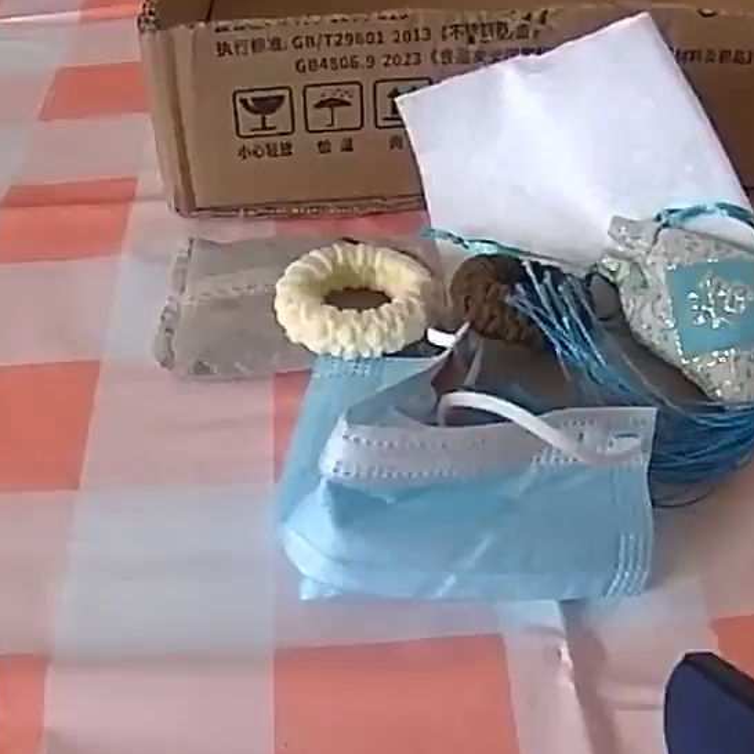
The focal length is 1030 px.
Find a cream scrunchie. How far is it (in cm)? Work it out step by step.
Pixel: (384, 327)
Edge pixels: (275, 299), (431, 299)
Span in the image = 431 - 275 = 156 px
Actual span ~ 4.5 cm
Depth = focal length * actual span / span in the image = 1030 * 4.5 / 156 = 29.7 cm
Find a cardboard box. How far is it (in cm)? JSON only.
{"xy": [308, 65], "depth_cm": 33.3}
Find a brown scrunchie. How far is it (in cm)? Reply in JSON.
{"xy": [484, 283], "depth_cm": 28.5}
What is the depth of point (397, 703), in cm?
23.2
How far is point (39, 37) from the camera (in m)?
0.51
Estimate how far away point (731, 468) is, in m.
0.26
